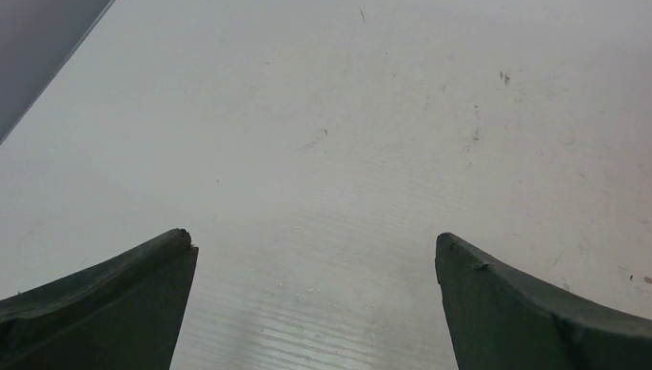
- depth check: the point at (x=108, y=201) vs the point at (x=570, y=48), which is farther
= point at (x=570, y=48)
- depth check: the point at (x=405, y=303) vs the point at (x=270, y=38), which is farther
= point at (x=270, y=38)
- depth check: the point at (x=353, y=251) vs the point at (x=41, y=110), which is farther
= point at (x=41, y=110)
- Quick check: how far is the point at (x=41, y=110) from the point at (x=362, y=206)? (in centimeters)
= 22.0
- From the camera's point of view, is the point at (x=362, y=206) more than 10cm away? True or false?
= True.
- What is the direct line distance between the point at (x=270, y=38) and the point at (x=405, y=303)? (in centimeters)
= 21.1
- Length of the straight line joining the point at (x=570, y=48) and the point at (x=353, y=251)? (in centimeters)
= 23.3
